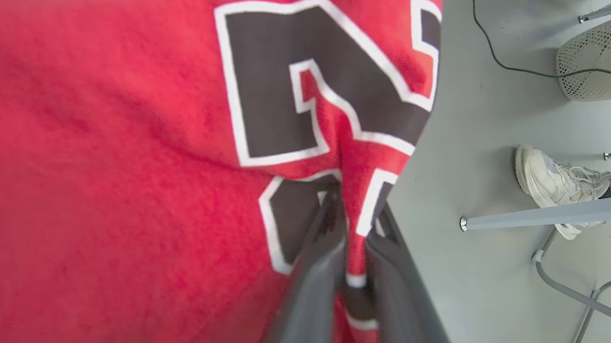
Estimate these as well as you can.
[request] The surface at (579,274) is how far from the camera in cm?
[reply] 88.0 cm.
[request] What is the true 3D distance from the surface at (502,292) to the surface at (544,58) in cm?
[reply] 71.5 cm.
[request] Is the surface at (493,269) more in the foreground than the surface at (544,58)? Return a boolean.
[reply] True
[request] Quick sanity check: the surface at (542,251) more than 40 cm out from the camera? Return a boolean.
[reply] True
[request] distance the surface at (542,251) and the surface at (579,274)
(Unit: cm)
[reply] 24.1 cm.
[request] What distance separates the surface at (502,292) from the camera in cm?
[reply] 71.1 cm.
[request] Depth of the surface at (583,245) from the viewer in cm?
[reply] 90.4 cm.
[request] What's the straight distance from the surface at (493,269) over to the surface at (583,245) in cm?
[reply] 47.9 cm.
